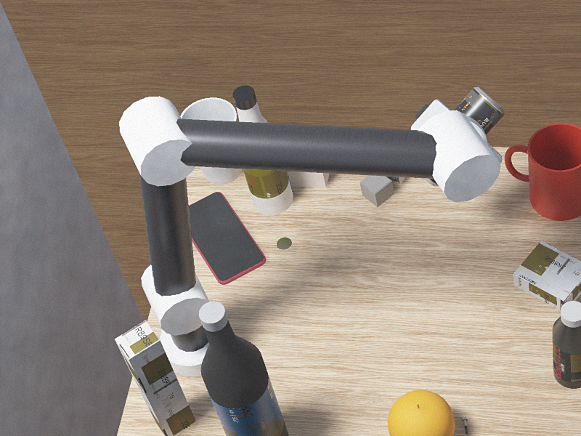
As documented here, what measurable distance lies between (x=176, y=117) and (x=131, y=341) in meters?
0.29

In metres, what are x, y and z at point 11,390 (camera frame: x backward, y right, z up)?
(-2.016, -0.415, -0.257)

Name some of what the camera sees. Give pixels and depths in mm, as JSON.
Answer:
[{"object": "coin", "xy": [284, 243], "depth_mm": 1952}, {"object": "phone", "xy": [223, 239], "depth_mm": 1968}]

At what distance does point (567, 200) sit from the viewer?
1864 mm

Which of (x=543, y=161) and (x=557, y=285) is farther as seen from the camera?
(x=543, y=161)

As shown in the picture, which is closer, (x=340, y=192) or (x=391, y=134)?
(x=391, y=134)

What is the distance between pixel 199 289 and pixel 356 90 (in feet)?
5.64

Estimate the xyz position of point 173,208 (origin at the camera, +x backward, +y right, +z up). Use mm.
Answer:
(-1606, -138, 12)

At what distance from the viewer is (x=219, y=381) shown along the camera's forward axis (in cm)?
158.9

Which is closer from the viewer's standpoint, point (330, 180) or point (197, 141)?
point (197, 141)

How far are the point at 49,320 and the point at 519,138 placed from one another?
4.751 ft

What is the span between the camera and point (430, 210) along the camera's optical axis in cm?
194.8

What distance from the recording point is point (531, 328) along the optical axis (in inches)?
70.82

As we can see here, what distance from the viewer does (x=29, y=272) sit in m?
2.07

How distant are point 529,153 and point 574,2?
171.8 centimetres

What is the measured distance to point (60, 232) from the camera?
2.18 meters

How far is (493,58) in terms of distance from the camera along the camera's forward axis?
3377 mm

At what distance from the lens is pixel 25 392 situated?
206.5cm
